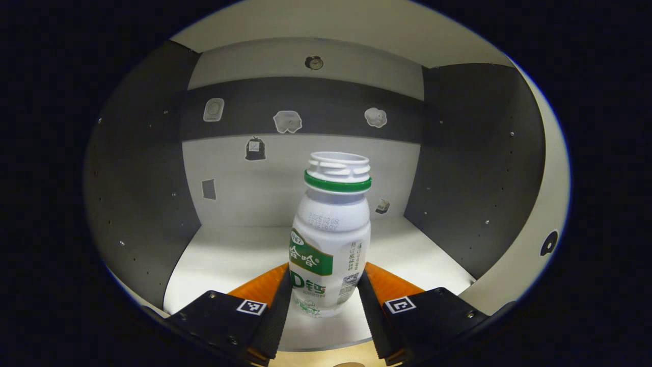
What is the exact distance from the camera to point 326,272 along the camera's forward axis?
8.4 centimetres

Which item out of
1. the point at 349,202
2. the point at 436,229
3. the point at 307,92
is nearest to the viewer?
the point at 349,202

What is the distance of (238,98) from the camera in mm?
200

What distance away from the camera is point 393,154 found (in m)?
0.313

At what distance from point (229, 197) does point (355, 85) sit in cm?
32.6

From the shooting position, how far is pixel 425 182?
319mm

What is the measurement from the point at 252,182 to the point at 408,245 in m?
0.333

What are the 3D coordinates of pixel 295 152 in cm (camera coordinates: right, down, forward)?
(-5.0, -6.6, 26.7)

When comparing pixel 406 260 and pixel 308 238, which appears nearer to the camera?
pixel 308 238

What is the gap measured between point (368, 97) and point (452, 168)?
0.216m

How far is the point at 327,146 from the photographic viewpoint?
27.5 cm

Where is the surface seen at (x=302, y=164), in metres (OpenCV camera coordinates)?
(-0.040, -0.044, 0.280)

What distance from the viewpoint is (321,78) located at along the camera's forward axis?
21.5cm

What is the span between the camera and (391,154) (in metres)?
0.312

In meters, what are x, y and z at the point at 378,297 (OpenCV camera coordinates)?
(0.033, 0.077, 0.073)

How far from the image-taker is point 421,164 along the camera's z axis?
32.6 cm

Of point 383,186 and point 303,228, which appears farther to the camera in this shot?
point 383,186

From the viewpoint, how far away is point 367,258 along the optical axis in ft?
0.829

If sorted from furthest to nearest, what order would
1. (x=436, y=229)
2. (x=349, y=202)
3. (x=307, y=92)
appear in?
1. (x=436, y=229)
2. (x=307, y=92)
3. (x=349, y=202)

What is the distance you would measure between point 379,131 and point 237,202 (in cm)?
31.2

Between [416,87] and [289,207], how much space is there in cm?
40.2

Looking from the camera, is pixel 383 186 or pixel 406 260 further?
pixel 383 186

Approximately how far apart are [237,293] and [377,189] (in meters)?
0.334
